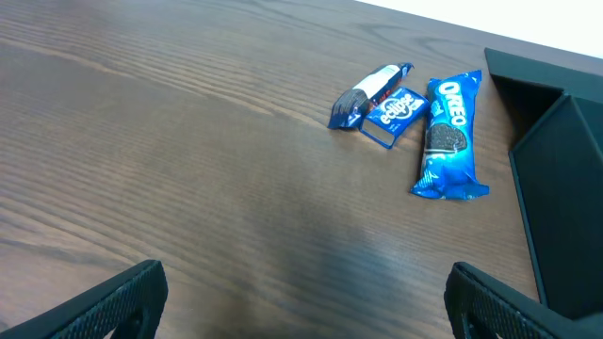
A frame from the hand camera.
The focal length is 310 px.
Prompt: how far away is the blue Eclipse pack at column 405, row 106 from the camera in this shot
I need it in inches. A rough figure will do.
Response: 12 inches

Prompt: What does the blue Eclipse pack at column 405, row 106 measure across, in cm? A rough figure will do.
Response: 4 centimetres

